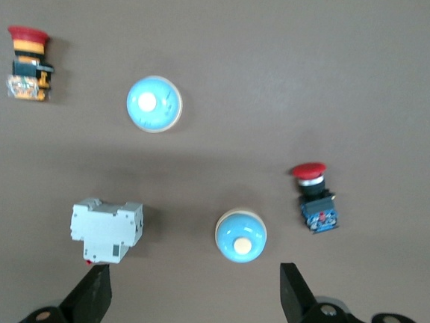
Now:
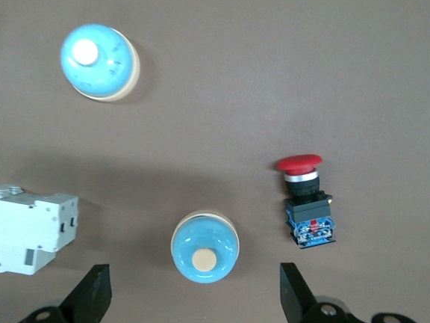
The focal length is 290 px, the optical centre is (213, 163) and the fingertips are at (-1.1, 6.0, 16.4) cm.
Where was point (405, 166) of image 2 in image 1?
[392, 166]
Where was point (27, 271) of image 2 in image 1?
[115, 260]
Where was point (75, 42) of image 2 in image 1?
[140, 95]
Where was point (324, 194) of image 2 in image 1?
[329, 192]
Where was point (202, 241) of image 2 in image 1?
[239, 232]
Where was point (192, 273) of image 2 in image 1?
[234, 255]
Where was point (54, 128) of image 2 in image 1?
[121, 153]
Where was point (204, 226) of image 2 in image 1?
[239, 221]
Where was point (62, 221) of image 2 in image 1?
[136, 224]
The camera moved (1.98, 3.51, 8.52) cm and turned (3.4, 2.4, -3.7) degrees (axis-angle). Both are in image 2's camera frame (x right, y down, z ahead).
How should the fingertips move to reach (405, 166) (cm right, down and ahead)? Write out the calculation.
Match in image 1: (392, 166)
Lens distortion: small
Without the rotation = (392, 166) rotated by (-3.4, -2.4, 3.7) degrees = (375, 194)
Disparity in x = 375 - 405 = -30 px
Pixels from centre = 375 - 213 = 162 px
Depth = (focal length * move right - pixels from centre * move ahead) / disparity = (290 * 1.98 - 162 * 8.52) / (-30) = (574.2 - 1380.24) / (-30) = -806.04 / (-30) = 26.9 cm
Right of the camera ~ 18.0 cm
Down from the camera ~ 0.3 cm
From the fingertips = (right, down, depth) - fingertips = (18.0, 0.3, 26.9) - (-1.1, 6.0, 16.4) = (19.1, -5.7, 10.5) cm
Would closing now pinch that exact spot? no
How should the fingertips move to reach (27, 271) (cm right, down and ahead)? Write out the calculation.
Match in image 1: (115, 260)
Lens distortion: small
Without the rotation = (115, 260) rotated by (-3.4, -2.4, 3.7) degrees = (92, 274)
Disparity in x = 92 - 27 = 65 px
Pixels from centre = 92 - 213 = -121 px
Depth = (focal length * move right - pixels from centre * move ahead) / disparity = (290 * 1.98 - (-121) * 8.52) / 65 = (574.2 - (-1030.92)) / 65 = 1605.12 / 65 = 24.7 cm
Right of the camera ~ -16.1 cm
Down from the camera ~ 9.2 cm
From the fingertips = (right, down, depth) - fingertips = (-16.1, 9.2, 24.7) - (-1.1, 6.0, 16.4) = (-15.0, 3.2, 8.3) cm
Would closing now pinch that exact spot? no
